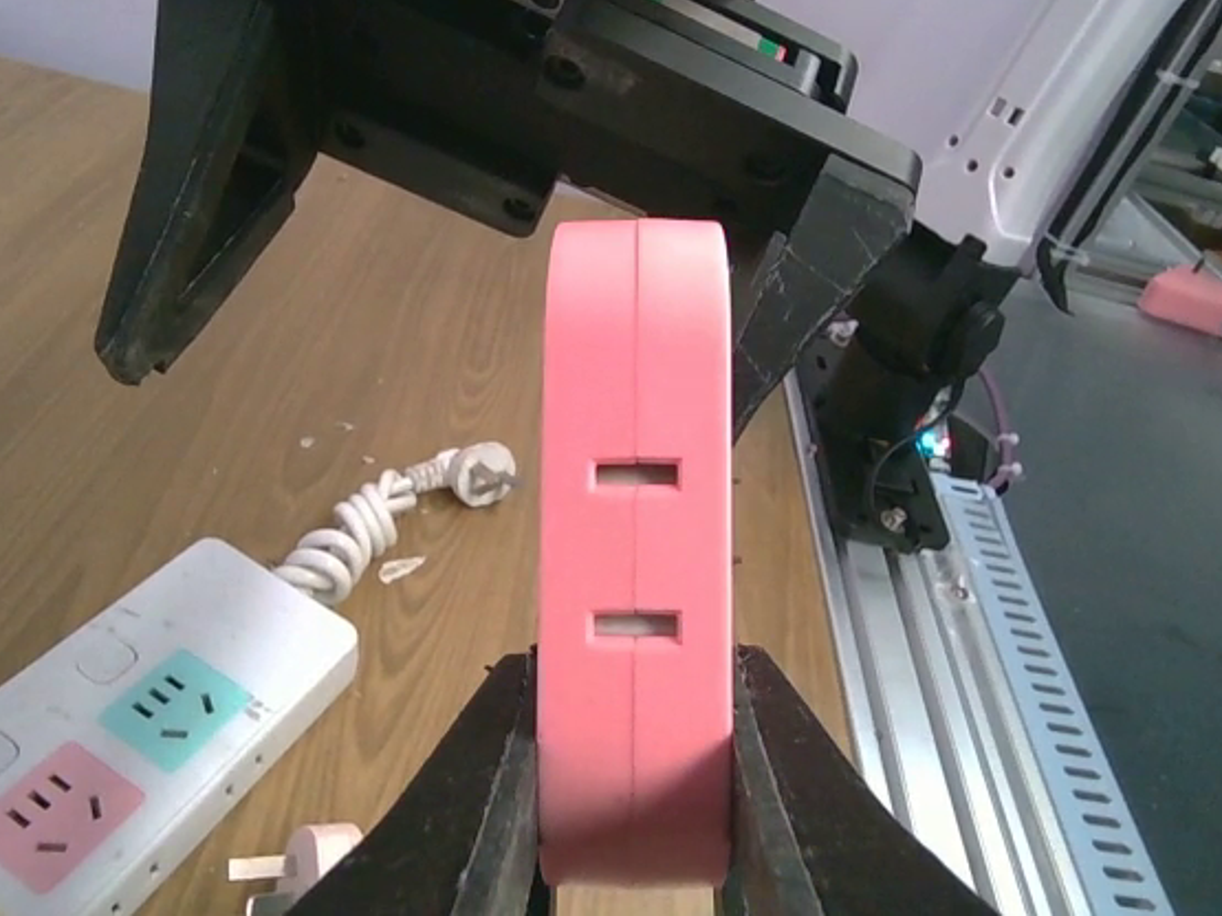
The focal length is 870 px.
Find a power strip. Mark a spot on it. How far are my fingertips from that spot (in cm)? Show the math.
Where the fingertips would meet: at (637, 706), depth ≈ 9.5 cm
Power strip: at (97, 767), depth ≈ 26.5 cm
Forward = object depth - fingertip depth = 26.5 - 9.5 = 17.0 cm
Right of the fingertips ≈ -16.6 cm
Down from the fingertips ≈ 8.1 cm
Distance = √(forward² + right² + down²) = √(17.0² + (-16.6)² + 8.1²) = 25.1 cm
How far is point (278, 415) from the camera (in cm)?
44.2
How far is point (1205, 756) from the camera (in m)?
0.422
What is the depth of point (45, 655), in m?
0.287
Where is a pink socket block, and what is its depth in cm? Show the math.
Location: (637, 421)
Edge pixels: (542, 552), (729, 552)
Span in pixels = 729 - 542 = 187 px
Actual span ≈ 1.6 cm
Depth = focal length × actual span / span in pixels = 870 × 1.6 / 187 = 7.4 cm
